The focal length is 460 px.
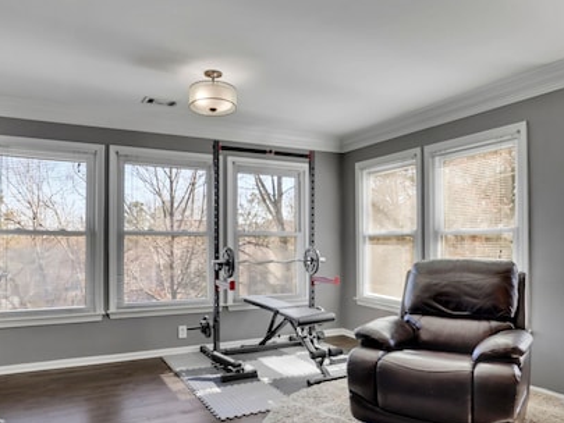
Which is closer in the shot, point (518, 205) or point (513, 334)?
point (513, 334)

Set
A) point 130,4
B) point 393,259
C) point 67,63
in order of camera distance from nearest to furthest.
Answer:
point 130,4
point 67,63
point 393,259

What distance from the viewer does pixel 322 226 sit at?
18.5ft

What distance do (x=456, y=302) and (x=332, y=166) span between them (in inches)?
117

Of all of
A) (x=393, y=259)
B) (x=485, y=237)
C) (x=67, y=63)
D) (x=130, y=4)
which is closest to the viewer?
(x=130, y=4)

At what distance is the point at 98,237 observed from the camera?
14.5ft

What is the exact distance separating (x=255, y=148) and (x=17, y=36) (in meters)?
2.68

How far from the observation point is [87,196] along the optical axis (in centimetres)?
444

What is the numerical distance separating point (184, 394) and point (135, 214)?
194cm

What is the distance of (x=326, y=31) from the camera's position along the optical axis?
287cm

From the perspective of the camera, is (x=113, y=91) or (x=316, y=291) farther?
(x=316, y=291)

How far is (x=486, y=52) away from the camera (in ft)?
10.4

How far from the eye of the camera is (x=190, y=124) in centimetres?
487

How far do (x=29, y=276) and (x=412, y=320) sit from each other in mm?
3387

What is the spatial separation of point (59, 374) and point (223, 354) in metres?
1.44

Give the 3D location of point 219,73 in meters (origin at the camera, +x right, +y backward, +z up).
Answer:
(-0.47, -3.52, 1.04)

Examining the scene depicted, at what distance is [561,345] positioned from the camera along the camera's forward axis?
3.33 meters

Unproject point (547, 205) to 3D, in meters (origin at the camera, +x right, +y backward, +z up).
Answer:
(2.03, -3.46, 0.04)

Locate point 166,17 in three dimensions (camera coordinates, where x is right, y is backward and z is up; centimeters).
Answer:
(-66, -268, 110)

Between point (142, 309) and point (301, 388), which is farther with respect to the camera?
point (142, 309)

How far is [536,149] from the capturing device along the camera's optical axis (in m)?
3.56

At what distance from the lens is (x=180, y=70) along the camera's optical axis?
3466mm

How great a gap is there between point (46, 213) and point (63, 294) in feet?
2.52
